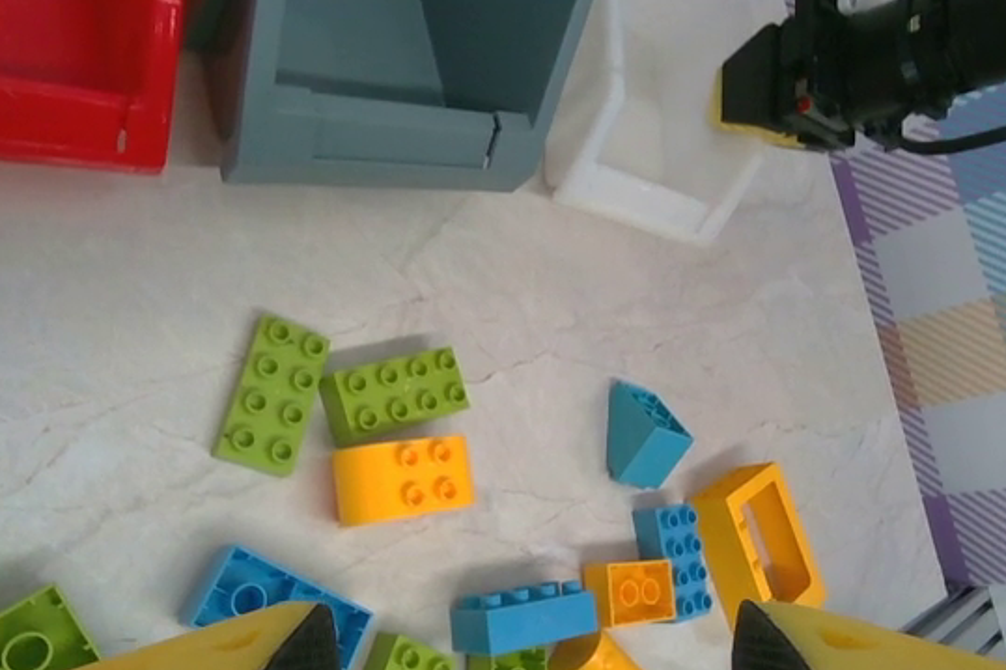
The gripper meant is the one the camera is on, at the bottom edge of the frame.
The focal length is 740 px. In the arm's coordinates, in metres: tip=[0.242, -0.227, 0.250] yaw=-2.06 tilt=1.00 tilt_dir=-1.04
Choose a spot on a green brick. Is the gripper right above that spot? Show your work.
Green brick: pixel (265, 426)
Where the gripper would land: (129, 637)
Gap right in the image ~ 0.036 m
Gap up in the image ~ 0.081 m
Image right, in the arm's axes = (cos(yaw), sin(yaw)) = (cos(-2.06), sin(-2.06)) = (-0.470, -0.883)
Image up, in the arm's axes = (-sin(yaw), cos(yaw)) = (0.883, -0.470)
Move = gap right * image right + gap up * image up = 0.036 * (-0.470, -0.883) + 0.081 * (0.883, -0.470) = (0.055, -0.070) m
Target = tip + move = (0.242, -0.227) + (0.055, -0.070) = (0.297, -0.297) m
Length of the move = sqrt(0.055**2 + (-0.070)**2) = 0.089 m
Lined up (within 0.02 m)? 0.089 >= 0.02, so no
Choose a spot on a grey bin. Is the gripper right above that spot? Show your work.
Grey bin: pixel (402, 45)
Where the gripper would land: (129, 637)
Gap right in the image ~ 0.084 m
Gap up in the image ~ 0.304 m
Image right, in the arm's axes = (cos(yaw), sin(yaw)) = (cos(-2.06), sin(-2.06)) = (-0.470, -0.883)
Image up, in the arm's axes = (-sin(yaw), cos(yaw)) = (0.883, -0.470)
Move = gap right * image right + gap up * image up = 0.084 * (-0.470, -0.883) + 0.304 * (0.883, -0.470) = (0.229, -0.217) m
Target = tip + move = (0.242, -0.227) + (0.229, -0.217) = (0.471, -0.444) m
Length of the move = sqrt(0.229**2 + (-0.217)**2) = 0.315 m
Lined up (within 0.02 m)? 0.315 >= 0.02, so no
